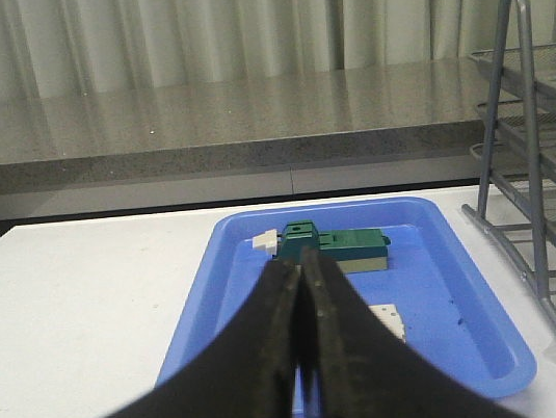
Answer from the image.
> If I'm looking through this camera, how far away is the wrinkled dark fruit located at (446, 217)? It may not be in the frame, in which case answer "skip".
skip
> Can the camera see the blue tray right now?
yep
